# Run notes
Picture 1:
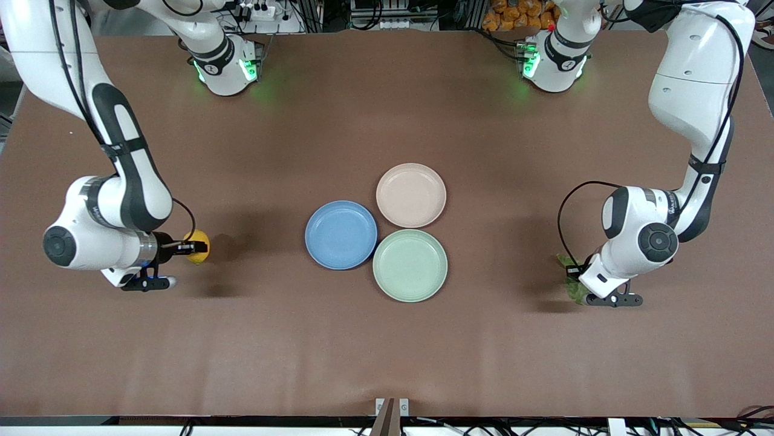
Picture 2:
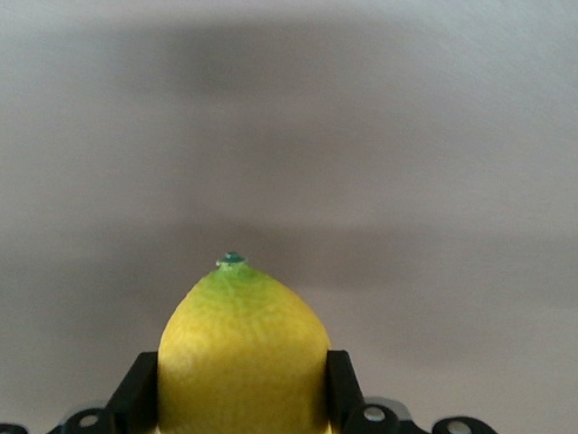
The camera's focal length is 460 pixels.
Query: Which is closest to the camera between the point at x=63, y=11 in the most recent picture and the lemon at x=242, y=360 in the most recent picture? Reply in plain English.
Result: That would be the lemon at x=242, y=360 in the most recent picture.
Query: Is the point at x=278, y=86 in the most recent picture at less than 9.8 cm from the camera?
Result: No
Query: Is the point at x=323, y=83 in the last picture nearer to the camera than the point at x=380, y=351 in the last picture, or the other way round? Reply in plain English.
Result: The nearer one is the point at x=323, y=83 in the last picture.
